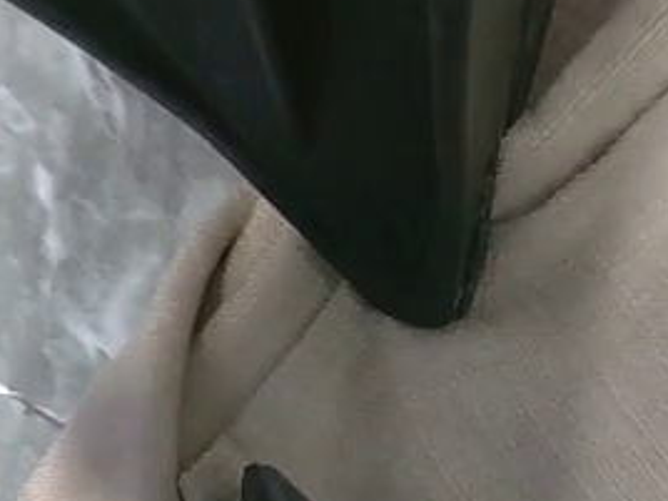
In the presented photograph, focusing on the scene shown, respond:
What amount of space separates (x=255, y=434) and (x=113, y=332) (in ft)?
0.122

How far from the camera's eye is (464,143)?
112 millimetres

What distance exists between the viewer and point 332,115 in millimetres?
123

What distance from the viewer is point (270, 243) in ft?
0.499

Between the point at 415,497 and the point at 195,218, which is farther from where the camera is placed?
the point at 195,218

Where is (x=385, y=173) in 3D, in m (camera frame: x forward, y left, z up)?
(0.126, -0.006, 0.009)

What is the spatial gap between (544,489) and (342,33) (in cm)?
7.1

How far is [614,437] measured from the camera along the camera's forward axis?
0.458ft

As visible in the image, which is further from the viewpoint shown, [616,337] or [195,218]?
[195,218]

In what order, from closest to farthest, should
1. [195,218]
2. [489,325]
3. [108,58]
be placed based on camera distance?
[108,58], [489,325], [195,218]

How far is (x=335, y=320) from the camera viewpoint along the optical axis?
6.05 inches

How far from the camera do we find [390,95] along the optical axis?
0.114 meters

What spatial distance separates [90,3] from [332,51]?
32 mm

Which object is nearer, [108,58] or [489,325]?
[108,58]

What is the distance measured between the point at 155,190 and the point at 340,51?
6.8 centimetres

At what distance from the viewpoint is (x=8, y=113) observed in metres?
0.180

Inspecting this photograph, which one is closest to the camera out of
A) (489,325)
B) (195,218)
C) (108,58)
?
(108,58)

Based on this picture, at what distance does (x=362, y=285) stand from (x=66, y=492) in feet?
0.202

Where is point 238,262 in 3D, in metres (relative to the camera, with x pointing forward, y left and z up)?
(0.154, 0.015, -0.002)

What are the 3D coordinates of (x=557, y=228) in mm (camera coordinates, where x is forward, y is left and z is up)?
(142, -30, 3)

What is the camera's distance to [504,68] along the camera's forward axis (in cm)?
11.1

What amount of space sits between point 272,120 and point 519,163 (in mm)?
33

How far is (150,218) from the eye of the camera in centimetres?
17.4
